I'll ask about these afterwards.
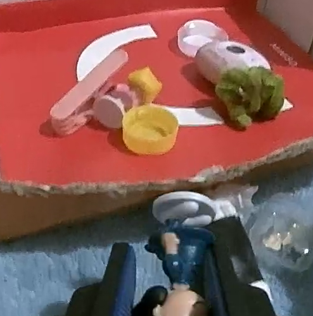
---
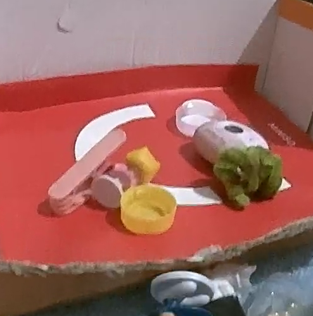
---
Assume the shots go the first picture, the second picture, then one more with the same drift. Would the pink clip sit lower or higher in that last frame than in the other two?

Lower.

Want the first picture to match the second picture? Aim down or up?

Up.

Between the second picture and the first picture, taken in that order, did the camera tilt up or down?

Down.

